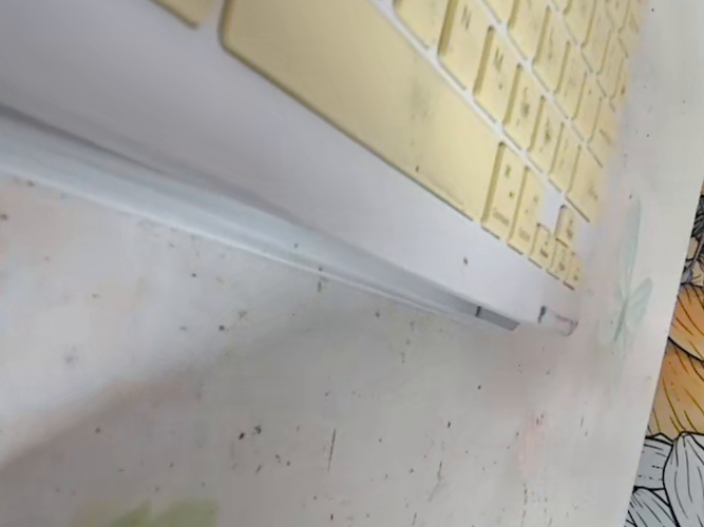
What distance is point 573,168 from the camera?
204 millimetres

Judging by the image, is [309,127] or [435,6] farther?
[435,6]

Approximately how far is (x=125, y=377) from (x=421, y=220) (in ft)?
0.198

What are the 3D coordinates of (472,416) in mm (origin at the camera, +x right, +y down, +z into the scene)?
(43, 51, 244)

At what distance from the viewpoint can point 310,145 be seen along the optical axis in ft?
0.355

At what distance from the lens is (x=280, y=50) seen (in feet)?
0.326

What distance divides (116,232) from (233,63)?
0.126 ft

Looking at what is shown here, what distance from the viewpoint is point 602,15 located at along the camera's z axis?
0.203 meters

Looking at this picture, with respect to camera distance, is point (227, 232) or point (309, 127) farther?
point (227, 232)

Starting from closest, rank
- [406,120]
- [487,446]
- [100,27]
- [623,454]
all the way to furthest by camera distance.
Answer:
[100,27] < [406,120] < [487,446] < [623,454]

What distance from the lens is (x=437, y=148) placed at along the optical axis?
14.0 cm

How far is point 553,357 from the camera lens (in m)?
0.310

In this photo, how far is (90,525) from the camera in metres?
0.120

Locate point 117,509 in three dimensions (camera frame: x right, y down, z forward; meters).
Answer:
(-0.041, 0.041, 0.124)

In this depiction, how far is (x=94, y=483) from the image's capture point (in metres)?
0.119

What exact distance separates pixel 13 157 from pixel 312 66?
0.138ft

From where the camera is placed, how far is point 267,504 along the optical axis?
157 millimetres

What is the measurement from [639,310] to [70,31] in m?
0.422

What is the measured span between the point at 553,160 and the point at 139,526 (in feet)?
0.434

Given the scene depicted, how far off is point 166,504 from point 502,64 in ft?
0.357

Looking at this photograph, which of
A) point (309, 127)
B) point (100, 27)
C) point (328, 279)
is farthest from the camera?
point (328, 279)

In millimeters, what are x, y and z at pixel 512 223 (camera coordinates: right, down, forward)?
(40, -9, 174)

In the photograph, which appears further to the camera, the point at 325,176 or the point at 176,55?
the point at 325,176
